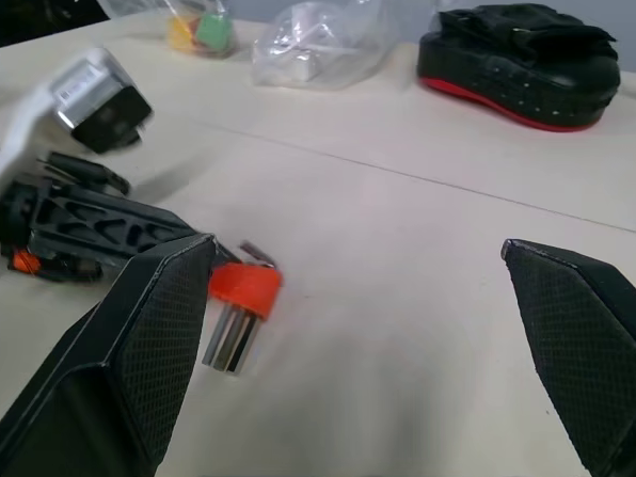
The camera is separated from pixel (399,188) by 0.328 meters.
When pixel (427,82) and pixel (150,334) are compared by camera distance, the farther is pixel (427,82).
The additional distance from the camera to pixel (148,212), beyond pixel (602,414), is 0.108 meters.
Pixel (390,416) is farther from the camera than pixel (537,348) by 0.090 meters.
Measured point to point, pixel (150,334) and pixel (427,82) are 0.471 meters apart.
